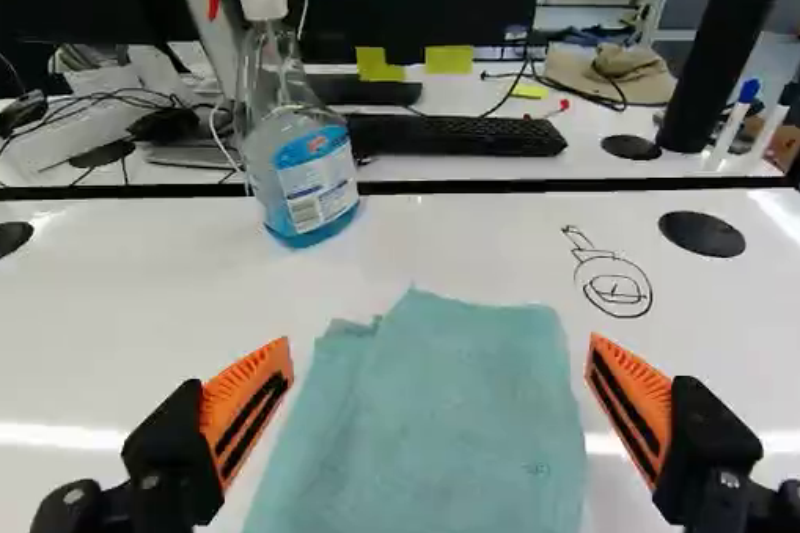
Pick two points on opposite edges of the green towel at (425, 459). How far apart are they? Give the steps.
Real size ≈ 20.2 cm
Endpoints: (271, 459), (583, 459)
Size in the image = 583 - 271 = 312 px
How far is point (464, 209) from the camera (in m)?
0.475
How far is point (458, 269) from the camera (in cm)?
39.0
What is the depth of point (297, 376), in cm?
29.2
